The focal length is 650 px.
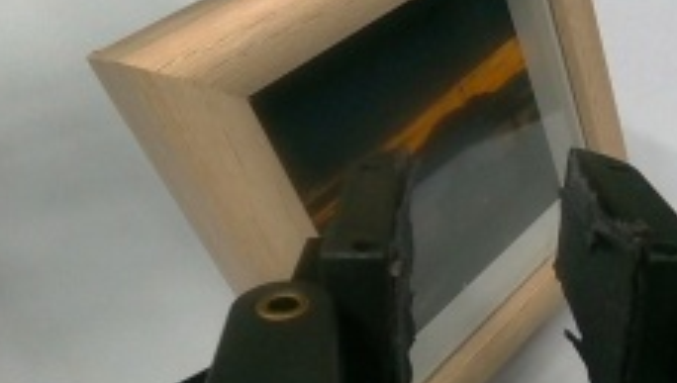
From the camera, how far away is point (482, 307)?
17.3cm

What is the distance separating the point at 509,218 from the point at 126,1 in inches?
10.89

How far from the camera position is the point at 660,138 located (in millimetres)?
242

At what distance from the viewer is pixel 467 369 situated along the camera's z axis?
16.3 cm

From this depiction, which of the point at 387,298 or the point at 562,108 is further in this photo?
the point at 562,108

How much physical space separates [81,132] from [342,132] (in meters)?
0.195

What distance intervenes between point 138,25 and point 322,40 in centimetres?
25.1

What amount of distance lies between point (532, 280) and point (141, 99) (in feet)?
0.376

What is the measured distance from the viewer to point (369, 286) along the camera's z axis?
0.074 m

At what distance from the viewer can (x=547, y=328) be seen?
19.6 cm

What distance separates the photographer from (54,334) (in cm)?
22.5

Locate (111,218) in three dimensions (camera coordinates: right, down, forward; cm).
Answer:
(-8.4, 1.0, 25.7)

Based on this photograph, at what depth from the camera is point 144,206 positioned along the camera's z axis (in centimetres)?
25.9

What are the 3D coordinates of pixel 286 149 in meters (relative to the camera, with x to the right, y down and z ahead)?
(-0.010, -0.008, 0.132)

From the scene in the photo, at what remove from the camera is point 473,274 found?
0.169m

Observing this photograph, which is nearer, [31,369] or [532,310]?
[532,310]

